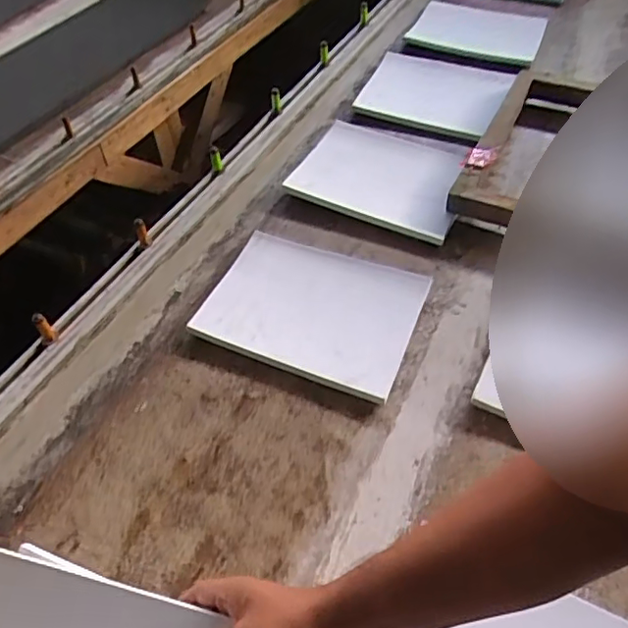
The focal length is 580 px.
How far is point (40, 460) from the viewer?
2.149ft

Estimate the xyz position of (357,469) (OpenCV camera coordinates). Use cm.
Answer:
(4.7, 16.9, 63.0)

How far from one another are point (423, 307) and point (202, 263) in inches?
12.79

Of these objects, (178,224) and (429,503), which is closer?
(429,503)

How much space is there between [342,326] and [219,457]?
0.784ft

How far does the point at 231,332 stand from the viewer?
744 mm

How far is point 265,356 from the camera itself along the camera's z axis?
72.8 cm

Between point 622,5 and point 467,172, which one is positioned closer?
point 467,172

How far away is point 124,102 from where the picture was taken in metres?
1.198

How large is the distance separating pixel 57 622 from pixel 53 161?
2.718ft

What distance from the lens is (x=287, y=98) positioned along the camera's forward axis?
39.56 inches

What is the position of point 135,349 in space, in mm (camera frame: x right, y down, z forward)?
(-231, 47, 755)

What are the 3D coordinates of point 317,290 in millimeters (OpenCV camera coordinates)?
(5, -32, 796)

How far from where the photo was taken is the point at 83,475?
2.099 ft

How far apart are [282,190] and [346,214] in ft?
0.372

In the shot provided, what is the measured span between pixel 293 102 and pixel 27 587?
82.3cm

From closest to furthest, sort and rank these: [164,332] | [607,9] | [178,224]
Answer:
[164,332]
[178,224]
[607,9]

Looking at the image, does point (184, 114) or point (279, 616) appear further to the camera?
point (184, 114)

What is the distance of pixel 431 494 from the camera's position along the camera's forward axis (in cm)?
60.6

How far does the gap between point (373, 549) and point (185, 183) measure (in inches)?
45.30

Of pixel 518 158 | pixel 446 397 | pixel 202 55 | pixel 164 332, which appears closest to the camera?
pixel 446 397

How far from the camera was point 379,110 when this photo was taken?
3.426ft

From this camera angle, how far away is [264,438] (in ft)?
2.191
